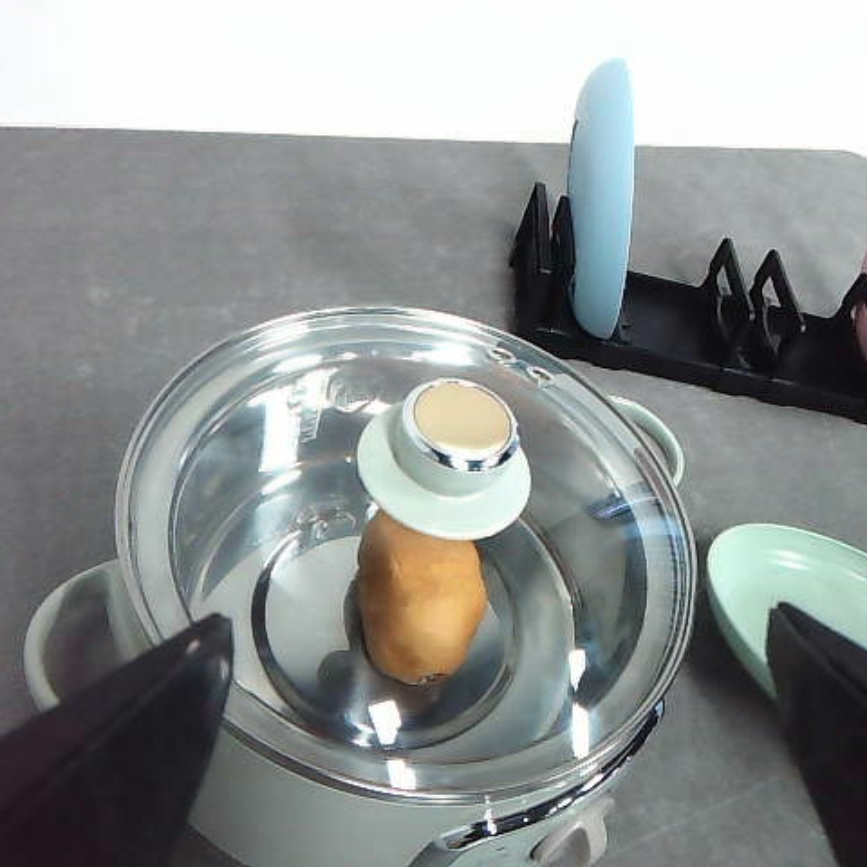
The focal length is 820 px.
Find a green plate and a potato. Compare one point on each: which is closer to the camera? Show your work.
Green plate: pixel (761, 564), depth: about 54.3 cm
Potato: pixel (419, 582), depth: about 36.9 cm
Depths: 36.9 < 54.3
Answer: potato
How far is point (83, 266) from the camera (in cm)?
58.7
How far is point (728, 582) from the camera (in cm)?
51.4
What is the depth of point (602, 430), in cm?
42.1
